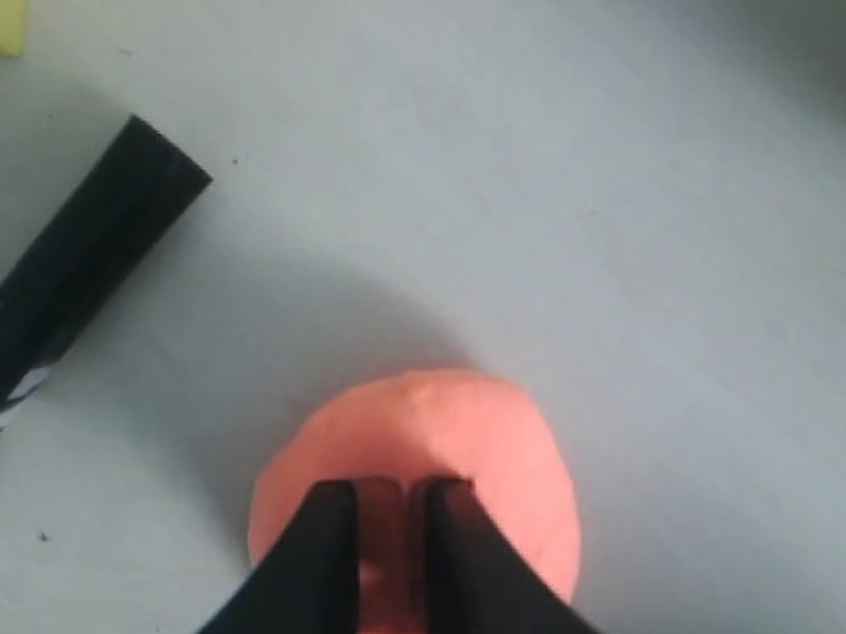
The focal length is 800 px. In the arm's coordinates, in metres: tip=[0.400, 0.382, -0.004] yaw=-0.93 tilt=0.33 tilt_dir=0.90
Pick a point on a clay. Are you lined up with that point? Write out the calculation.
Clay: at (408, 429)
Going straight down, the gripper lands at: (395, 542)
Offset right in the picture ≈ 0.001 m
Offset up in the picture ≈ 0.017 m
Picture right, in the arm's axes = (cos(yaw), sin(yaw)) = (cos(-0.93), sin(-0.93)) = (0.598, -0.802)
Picture up, in the arm's axes = (-sin(yaw), cos(yaw)) = (0.802, 0.598)
Move = offset right × picture right + offset up × picture up = 0.001 × (0.598, -0.802) + 0.017 × (0.802, 0.598) = (0.014, 0.009) m
Target = tip + move = (0.400, 0.382) + (0.014, 0.009) = (0.414, 0.391) m
Length of the move = √(0.014² + 0.009²) = 0.017 m
Lined up (within 0.02 m)? 0.017 < 0.02, so yes
